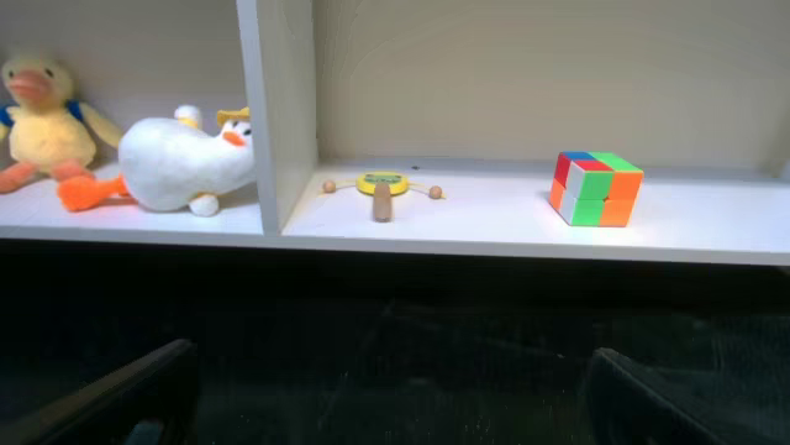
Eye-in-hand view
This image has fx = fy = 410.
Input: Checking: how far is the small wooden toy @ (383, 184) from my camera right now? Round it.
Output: approximately 38 cm
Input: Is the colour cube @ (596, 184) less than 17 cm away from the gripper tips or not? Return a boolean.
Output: false
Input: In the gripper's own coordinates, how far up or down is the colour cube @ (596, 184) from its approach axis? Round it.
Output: down by 5 cm
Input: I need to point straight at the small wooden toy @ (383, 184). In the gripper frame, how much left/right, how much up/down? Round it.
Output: left by 1 cm, then down by 7 cm
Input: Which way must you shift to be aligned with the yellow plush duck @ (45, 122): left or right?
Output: left
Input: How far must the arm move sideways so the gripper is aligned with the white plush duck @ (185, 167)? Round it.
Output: left by 17 cm
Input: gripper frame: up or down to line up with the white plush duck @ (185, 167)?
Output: down
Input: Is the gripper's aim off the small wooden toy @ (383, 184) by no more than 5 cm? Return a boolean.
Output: false
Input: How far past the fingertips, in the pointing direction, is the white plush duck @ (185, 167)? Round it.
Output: approximately 22 cm
